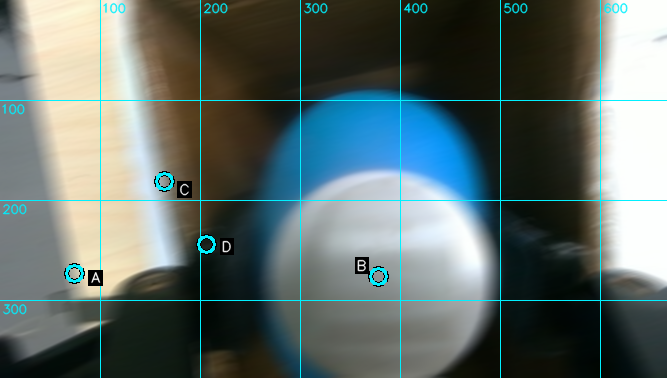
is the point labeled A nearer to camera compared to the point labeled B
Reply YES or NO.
NO.
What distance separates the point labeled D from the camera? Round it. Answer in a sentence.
The point labeled D lies at roughly 7 centimeters from the camera.
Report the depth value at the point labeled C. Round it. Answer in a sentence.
The camera sees the point labeled C at a depth of 8 centimeters.
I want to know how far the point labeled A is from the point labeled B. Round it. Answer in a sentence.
The distance separating the point labeled A and the point labeled B is roughly 33 centimeters.
